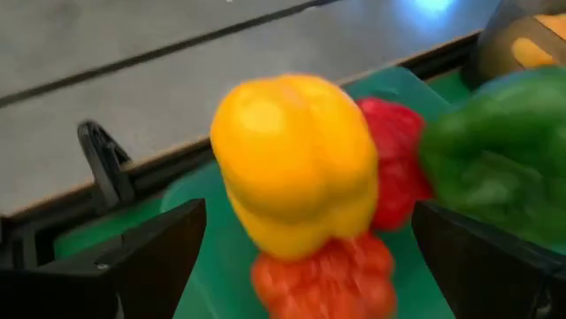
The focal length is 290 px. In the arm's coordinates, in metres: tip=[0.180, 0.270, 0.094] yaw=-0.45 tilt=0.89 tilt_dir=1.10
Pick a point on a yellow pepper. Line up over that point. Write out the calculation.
Yellow pepper: pixel (295, 151)
Where the gripper would land: (312, 212)
Gap right in the image: about -0.007 m
Gap up in the image: about 0.009 m
Image right, in the arm's axes = (cos(yaw), sin(yaw)) = (cos(-0.45), sin(-0.45)) = (0.900, -0.435)
Image up, in the arm's axes = (-sin(yaw), cos(yaw)) = (0.435, 0.900)
Move = gap right * image right + gap up * image up = -0.007 * (0.900, -0.435) + 0.009 * (0.435, 0.900) = (-0.002, 0.011) m
New position = tip + move = (0.180, 0.270) + (-0.002, 0.011) = (0.178, 0.281) m
Distance to move = sqrt((-0.002)^2 + 0.011^2) = 0.011 m
Lined up already (within 0.02 m)? 0.011 < 0.02, so yes
